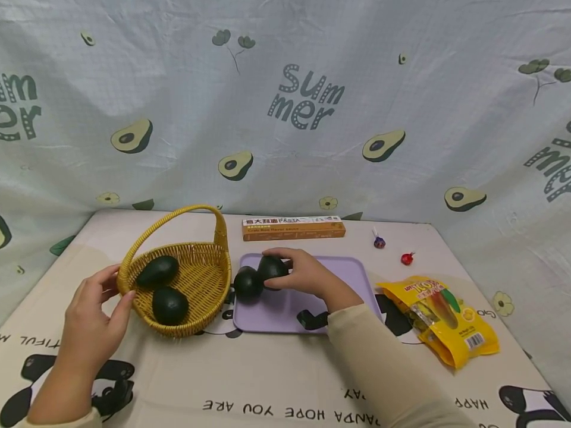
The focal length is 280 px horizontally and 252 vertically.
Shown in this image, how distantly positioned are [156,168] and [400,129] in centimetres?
59.6

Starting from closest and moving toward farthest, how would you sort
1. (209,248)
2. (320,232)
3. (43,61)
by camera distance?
(43,61) < (209,248) < (320,232)

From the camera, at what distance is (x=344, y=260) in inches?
28.79

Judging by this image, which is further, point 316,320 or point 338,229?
point 338,229

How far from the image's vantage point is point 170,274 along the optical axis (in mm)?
582

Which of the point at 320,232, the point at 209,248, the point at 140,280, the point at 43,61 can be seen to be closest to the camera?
the point at 43,61

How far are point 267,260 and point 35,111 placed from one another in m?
0.513

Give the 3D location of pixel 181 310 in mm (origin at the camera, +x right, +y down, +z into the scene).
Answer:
(-194, 199, 514)

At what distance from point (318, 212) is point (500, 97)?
485 millimetres

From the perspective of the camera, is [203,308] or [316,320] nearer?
[316,320]

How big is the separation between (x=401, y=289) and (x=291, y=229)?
0.294m

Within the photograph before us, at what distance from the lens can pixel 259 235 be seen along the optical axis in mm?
731

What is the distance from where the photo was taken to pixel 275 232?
73.7cm

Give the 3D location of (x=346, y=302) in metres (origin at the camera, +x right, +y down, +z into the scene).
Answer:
(0.102, 0.168, 0.495)

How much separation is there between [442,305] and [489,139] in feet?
1.336

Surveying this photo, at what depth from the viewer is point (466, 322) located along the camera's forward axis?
56.4 cm

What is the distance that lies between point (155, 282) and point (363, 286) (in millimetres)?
455

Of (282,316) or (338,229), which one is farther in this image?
(338,229)

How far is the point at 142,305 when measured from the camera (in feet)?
1.798

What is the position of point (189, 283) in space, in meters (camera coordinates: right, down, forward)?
(-0.208, 0.169, 0.603)

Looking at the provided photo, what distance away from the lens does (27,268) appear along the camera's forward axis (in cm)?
54.2

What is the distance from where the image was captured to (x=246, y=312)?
56.9cm

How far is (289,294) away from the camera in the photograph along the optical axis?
0.617 m
